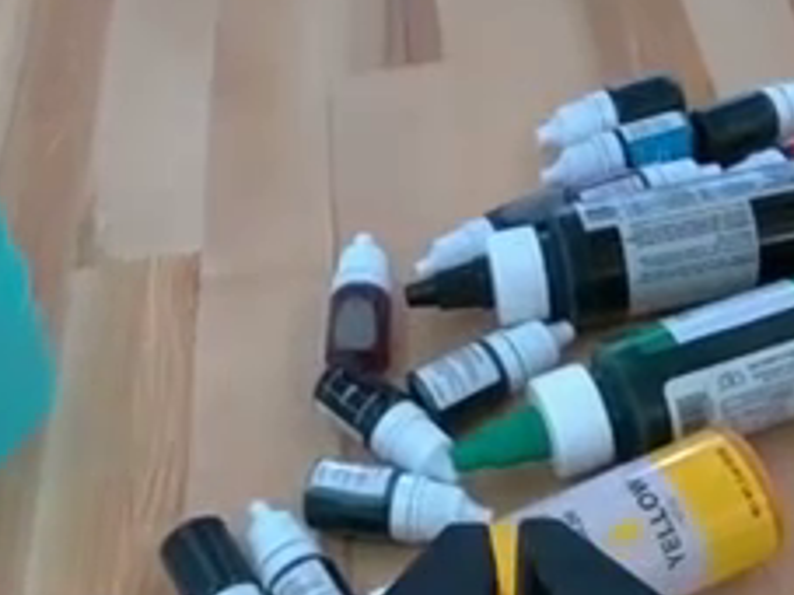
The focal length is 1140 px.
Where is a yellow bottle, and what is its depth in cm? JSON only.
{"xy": [673, 512], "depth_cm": 25.7}
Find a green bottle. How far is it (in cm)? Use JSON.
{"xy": [785, 351], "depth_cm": 28.1}
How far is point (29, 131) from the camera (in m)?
0.422
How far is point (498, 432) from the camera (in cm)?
29.0
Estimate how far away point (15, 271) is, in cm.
30.6
